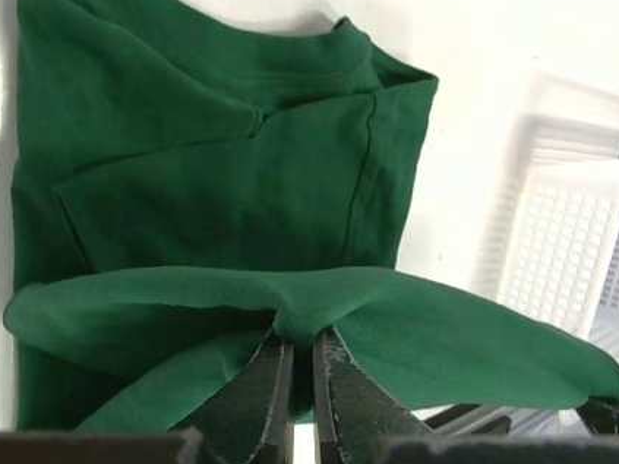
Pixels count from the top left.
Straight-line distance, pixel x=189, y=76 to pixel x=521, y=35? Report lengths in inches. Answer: 13 in
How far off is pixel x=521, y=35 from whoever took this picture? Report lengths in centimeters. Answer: 49 cm
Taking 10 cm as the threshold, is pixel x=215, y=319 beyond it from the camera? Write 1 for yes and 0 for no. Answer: 1
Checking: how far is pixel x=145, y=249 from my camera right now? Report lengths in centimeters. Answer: 28 cm
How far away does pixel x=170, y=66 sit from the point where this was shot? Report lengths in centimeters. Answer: 26 cm
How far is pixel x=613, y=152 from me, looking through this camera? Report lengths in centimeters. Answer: 72 cm
